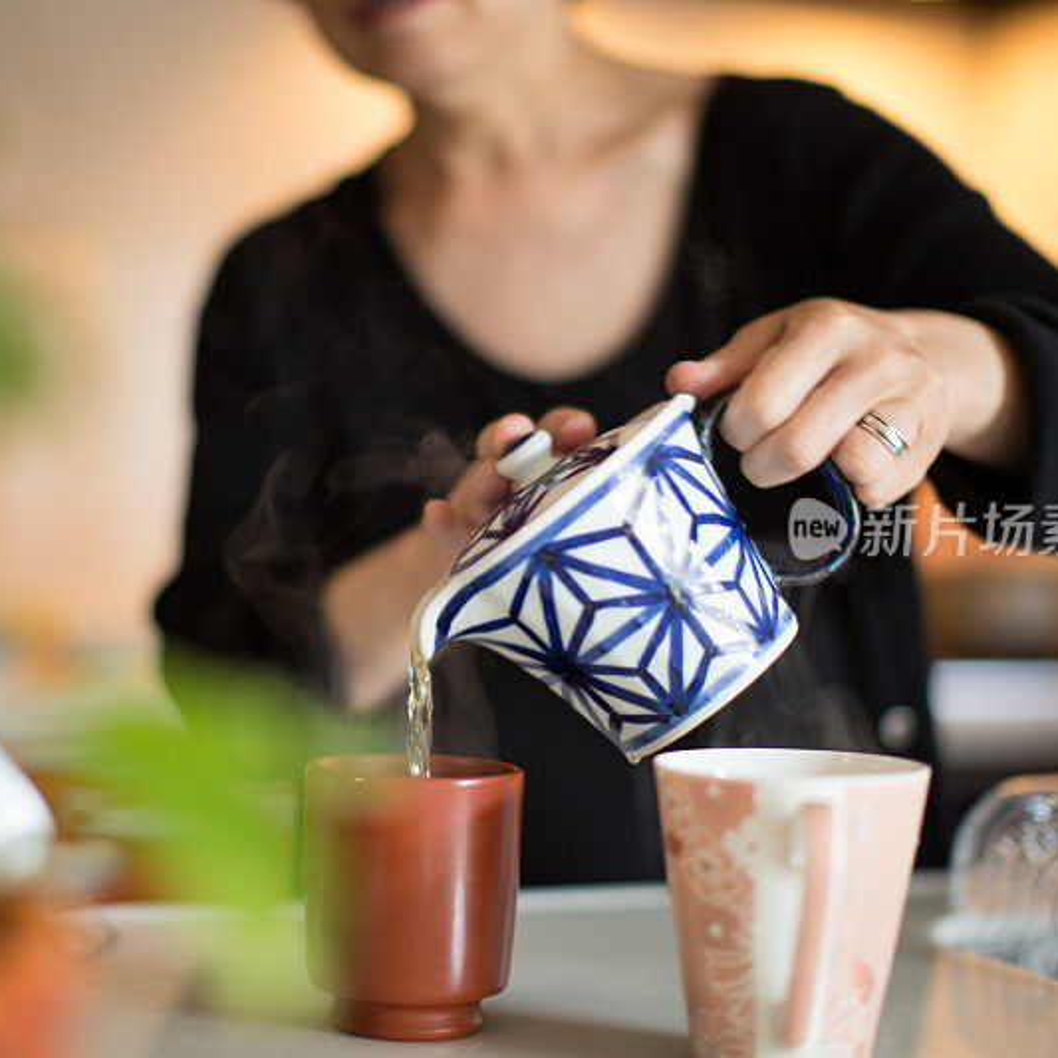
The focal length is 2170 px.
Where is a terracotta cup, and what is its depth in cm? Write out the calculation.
Pixel: (409, 890)
Edge pixels: (405, 761), (405, 1039)
Size in the image = 1039 - 761 = 278 px
Real size ≈ 9.9 cm
Depth = focal length × real size / size in the image = 2170 × 9.9 / 278 = 77.3 cm
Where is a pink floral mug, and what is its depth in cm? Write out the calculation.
Pixel: (787, 892)
Edge pixels: (779, 1055), (794, 753)
Size in the image = √((794 - 779)² + (1055 - 753)²) = 302 px
Real size ≈ 10.2 cm
Depth = focal length × real size / size in the image = 2170 × 10.2 / 302 = 73.3 cm
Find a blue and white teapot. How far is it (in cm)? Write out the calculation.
Pixel: (628, 578)
Edge pixels: (421, 602), (842, 562)
Size in the image = √((842 - 421)² + (602 - 562)²) = 423 px
Real size ≈ 15.5 cm
Depth = focal length × real size / size in the image = 2170 × 15.5 / 423 = 79.5 cm
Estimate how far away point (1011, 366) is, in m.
1.012
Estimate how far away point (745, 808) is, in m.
0.728
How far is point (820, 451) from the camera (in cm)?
83.8
